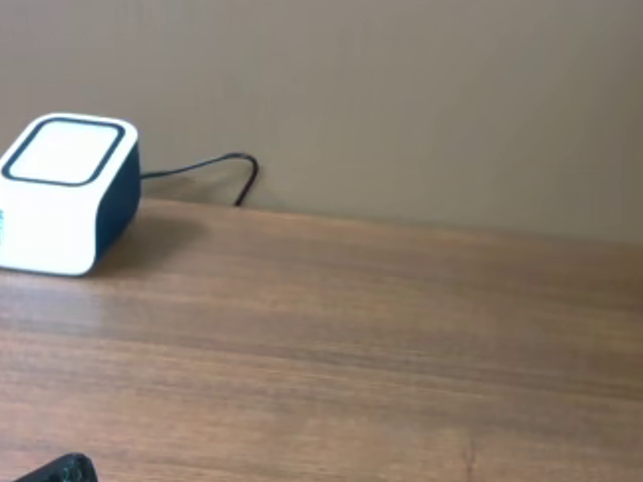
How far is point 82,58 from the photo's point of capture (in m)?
0.61

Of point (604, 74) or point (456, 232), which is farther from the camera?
point (456, 232)

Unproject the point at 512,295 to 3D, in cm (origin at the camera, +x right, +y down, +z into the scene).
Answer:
(15.8, 4.5, 51.5)

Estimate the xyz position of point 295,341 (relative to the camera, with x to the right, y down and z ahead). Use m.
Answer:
(-0.016, 0.069, 0.446)

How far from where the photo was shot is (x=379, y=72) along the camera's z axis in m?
0.58

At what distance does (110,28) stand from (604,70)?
439 millimetres

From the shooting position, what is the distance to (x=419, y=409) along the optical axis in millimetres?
387

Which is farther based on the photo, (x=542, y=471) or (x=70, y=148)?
(x=70, y=148)

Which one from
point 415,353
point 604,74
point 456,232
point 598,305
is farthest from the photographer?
point 456,232

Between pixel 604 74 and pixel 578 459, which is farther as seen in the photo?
pixel 604 74

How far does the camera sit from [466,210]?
2.051ft

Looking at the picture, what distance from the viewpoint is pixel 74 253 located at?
19.78 inches

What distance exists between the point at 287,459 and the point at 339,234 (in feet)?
0.94

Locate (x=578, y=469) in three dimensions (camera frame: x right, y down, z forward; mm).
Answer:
(144, 128, 344)

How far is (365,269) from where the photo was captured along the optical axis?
21.35 inches

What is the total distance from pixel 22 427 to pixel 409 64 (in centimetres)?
40.7

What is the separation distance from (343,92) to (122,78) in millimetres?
200

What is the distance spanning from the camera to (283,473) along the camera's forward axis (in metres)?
0.34

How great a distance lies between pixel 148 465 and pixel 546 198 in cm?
43.6

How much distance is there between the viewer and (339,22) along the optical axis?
0.57 metres

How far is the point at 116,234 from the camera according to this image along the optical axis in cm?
53.8

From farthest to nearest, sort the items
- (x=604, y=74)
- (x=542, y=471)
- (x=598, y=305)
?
1. (x=604, y=74)
2. (x=598, y=305)
3. (x=542, y=471)

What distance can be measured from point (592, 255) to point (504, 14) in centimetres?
23.8
